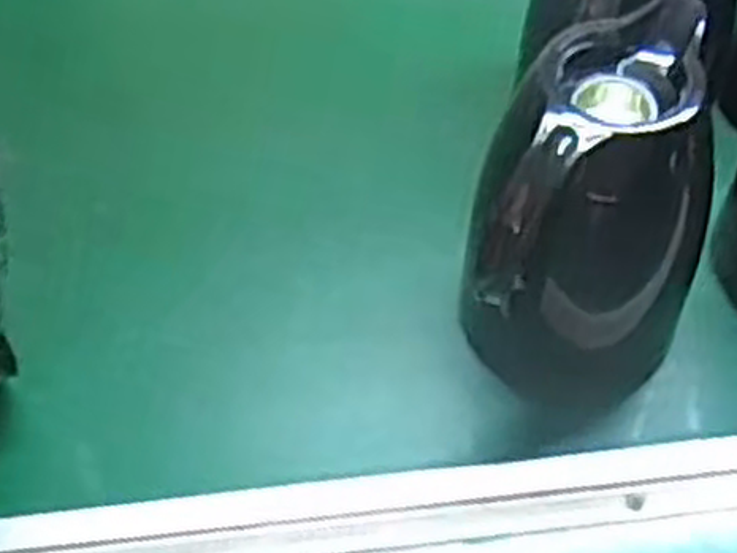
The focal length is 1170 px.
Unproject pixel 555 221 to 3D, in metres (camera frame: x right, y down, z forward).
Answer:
(0.095, -0.028, 0.591)

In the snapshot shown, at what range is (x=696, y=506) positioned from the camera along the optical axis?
639 millimetres

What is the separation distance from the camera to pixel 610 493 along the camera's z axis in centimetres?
64.4

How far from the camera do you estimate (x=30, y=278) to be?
703mm

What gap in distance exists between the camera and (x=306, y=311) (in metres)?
0.693

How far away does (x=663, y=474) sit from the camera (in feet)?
2.145

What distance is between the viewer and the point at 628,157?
1.866ft

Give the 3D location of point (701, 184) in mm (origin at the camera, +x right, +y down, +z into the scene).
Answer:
(169, -47, 594)

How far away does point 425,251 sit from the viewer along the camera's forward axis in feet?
2.340

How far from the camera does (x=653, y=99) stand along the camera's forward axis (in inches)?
22.45

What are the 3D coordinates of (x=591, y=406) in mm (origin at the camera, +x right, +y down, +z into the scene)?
(129, 75, 672)

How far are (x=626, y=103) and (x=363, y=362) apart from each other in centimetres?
21.4

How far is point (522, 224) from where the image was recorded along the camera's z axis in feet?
1.772
